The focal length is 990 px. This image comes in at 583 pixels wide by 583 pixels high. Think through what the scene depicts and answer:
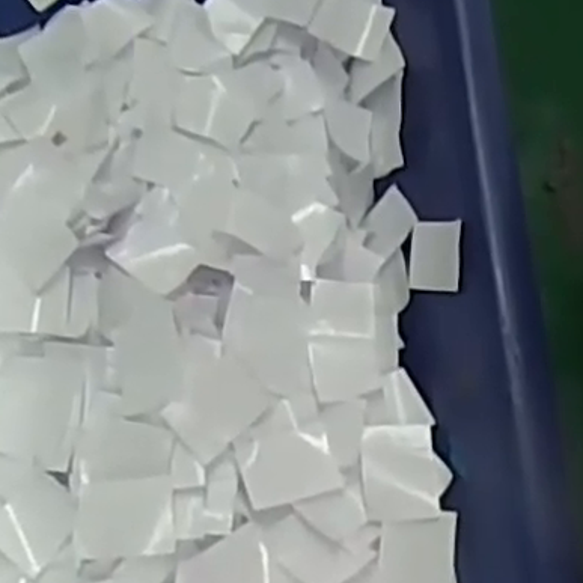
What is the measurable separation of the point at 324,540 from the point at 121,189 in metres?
0.091

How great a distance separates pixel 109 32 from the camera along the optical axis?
9.94 inches

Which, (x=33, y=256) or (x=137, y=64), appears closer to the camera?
(x=33, y=256)

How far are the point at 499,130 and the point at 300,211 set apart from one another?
50 millimetres

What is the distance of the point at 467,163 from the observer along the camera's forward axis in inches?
8.55

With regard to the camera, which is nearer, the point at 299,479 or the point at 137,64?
the point at 299,479

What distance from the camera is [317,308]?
0.746 ft

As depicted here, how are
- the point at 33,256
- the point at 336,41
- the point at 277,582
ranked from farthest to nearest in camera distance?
the point at 336,41 → the point at 33,256 → the point at 277,582

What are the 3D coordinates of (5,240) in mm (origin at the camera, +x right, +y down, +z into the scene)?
(-65, -12, 223)

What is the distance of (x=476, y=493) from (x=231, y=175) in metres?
0.092

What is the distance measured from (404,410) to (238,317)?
0.137 feet

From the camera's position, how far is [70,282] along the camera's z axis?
8.92 inches

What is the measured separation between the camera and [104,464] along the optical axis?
21.4 centimetres

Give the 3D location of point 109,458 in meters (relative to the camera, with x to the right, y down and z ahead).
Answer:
(-0.039, 0.035, 0.214)

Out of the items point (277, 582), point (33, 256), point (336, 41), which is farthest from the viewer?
point (336, 41)

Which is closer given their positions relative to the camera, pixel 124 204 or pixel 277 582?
pixel 277 582

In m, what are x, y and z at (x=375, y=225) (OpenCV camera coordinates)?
(0.020, -0.016, 0.241)

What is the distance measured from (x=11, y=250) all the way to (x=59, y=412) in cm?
3.8

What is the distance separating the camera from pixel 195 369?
22.0 centimetres

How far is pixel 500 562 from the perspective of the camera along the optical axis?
0.201 meters

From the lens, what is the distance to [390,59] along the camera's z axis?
9.70 inches

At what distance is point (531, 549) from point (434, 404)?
0.114ft

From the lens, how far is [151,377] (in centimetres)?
21.9
